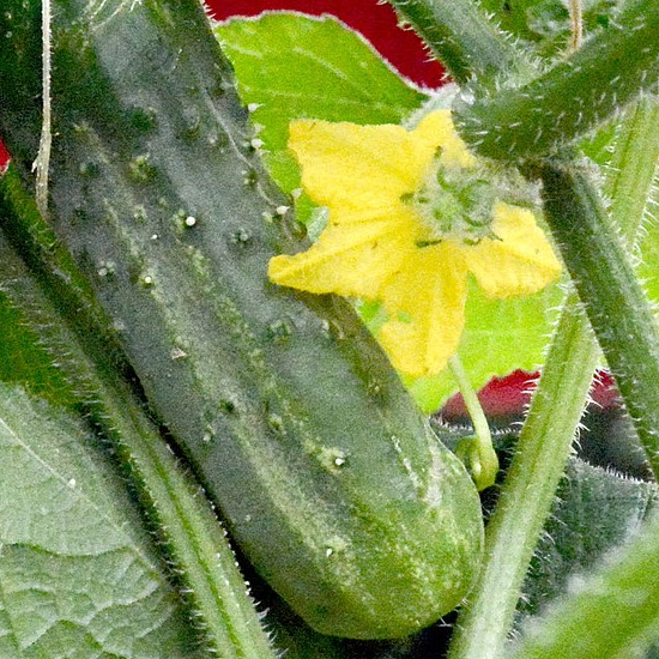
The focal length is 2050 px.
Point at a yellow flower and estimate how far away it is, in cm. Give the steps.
Position in the image: (411, 233)
Edge pixels: (291, 130), (521, 295)
Size in pixels = sqrt((521 - 291)^2 + (295 - 130)^2) = 283 px
Real size ≈ 4.8 cm
Distance from the camera = focal length * real size / size in pixels = 2050 * 4.8 / 283 = 34.8 cm
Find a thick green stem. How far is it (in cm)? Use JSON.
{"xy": [551, 421], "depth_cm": 38.0}
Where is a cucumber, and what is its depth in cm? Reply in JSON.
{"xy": [213, 294], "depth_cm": 34.5}
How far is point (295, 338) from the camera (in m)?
0.347
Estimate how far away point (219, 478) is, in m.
0.349
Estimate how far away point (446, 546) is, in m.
0.351
